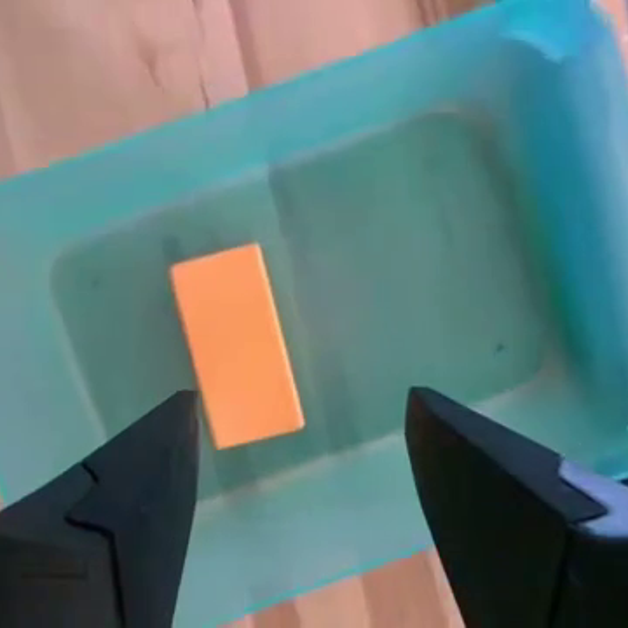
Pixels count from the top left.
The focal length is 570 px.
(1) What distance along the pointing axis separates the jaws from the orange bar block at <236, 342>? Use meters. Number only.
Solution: 0.067
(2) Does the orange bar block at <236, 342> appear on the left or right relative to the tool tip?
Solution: left
